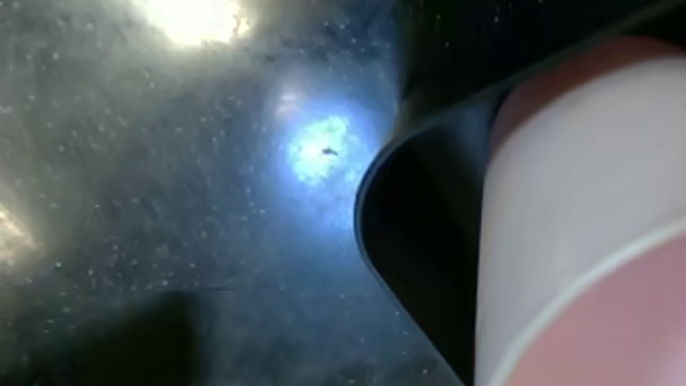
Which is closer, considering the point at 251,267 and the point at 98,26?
the point at 98,26

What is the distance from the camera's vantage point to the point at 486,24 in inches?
5.68

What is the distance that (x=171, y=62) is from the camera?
15.2 centimetres

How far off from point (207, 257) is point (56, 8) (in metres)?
0.070

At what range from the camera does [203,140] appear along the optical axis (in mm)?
161

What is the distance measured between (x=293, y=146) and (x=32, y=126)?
0.195ft

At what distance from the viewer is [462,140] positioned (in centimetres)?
15.6

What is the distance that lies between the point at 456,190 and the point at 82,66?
0.301 ft

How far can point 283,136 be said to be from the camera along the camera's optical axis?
16.0cm

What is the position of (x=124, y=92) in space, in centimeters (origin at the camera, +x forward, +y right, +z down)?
(15.6, -4.9, -2.4)

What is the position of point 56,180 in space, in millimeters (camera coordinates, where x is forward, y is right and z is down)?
(168, -68, -4)

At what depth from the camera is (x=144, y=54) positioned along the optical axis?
15.1cm

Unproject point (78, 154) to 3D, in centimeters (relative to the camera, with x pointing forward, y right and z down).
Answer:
(16.4, -6.2, -1.0)

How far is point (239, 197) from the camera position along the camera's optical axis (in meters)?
0.169

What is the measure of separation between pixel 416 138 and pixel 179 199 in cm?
6.1

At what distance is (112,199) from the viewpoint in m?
0.170

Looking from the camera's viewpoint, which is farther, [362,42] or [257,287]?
[257,287]

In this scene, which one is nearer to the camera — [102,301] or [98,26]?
[98,26]

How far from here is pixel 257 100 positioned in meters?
0.156

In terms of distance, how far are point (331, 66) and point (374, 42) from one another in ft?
0.038

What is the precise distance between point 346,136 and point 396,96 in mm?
16
